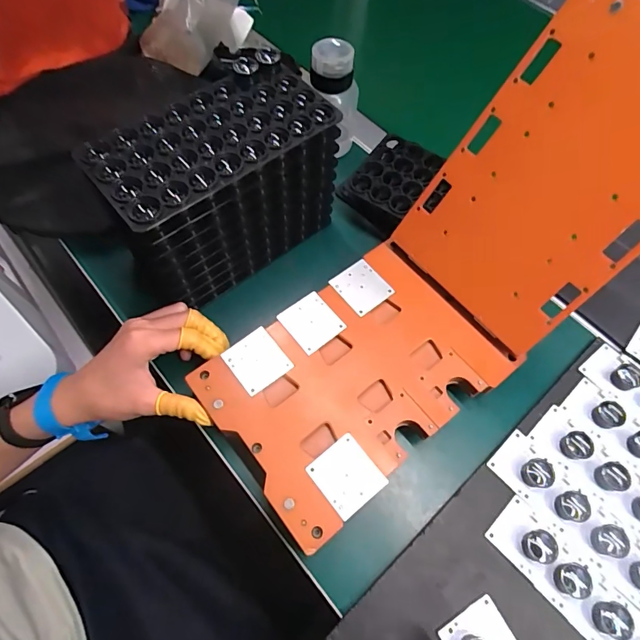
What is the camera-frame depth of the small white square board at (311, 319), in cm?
38.2
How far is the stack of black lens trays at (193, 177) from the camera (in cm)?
39.5
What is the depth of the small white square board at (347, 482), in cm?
32.6
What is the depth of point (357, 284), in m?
0.399
